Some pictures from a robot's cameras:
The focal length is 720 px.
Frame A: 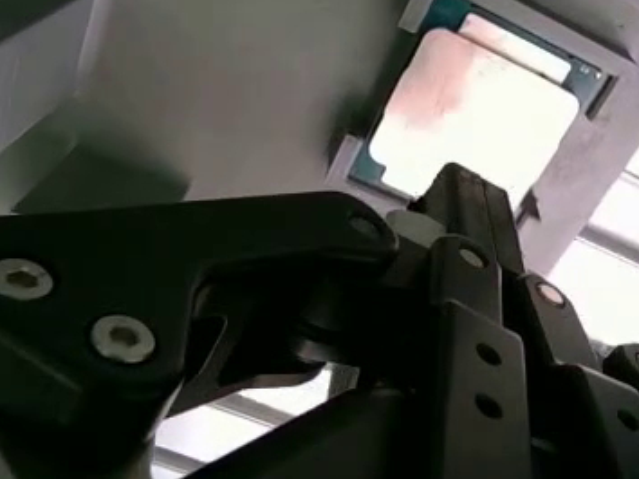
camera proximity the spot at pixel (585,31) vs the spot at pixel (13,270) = the spot at pixel (13,270)
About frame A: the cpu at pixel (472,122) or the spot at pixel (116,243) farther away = the cpu at pixel (472,122)
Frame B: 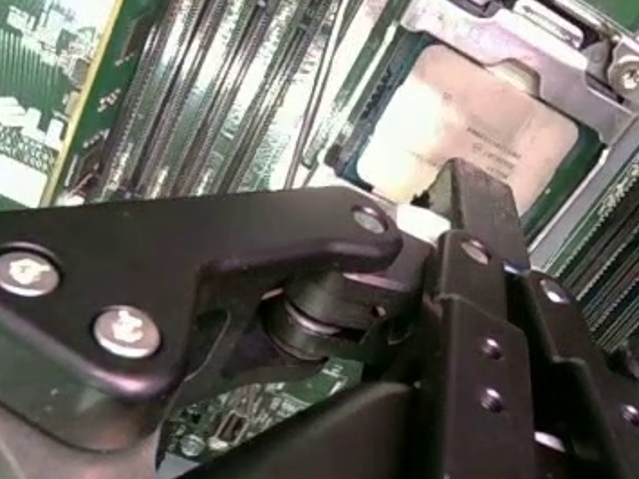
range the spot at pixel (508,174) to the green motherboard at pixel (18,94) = 123 mm
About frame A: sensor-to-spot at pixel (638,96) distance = 180 mm
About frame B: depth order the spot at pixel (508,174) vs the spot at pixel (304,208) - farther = the spot at pixel (508,174)
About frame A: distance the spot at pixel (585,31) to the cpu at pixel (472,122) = 36 mm
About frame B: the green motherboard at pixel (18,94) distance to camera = 187 mm
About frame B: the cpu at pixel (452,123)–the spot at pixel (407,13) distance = 28 mm
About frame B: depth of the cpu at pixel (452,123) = 168 mm
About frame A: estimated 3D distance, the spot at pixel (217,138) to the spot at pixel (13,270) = 127 mm
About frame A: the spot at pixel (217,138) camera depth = 204 mm
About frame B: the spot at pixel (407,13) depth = 158 mm
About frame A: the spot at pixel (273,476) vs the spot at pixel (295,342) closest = the spot at pixel (273,476)
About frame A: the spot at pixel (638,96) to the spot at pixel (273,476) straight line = 152 mm
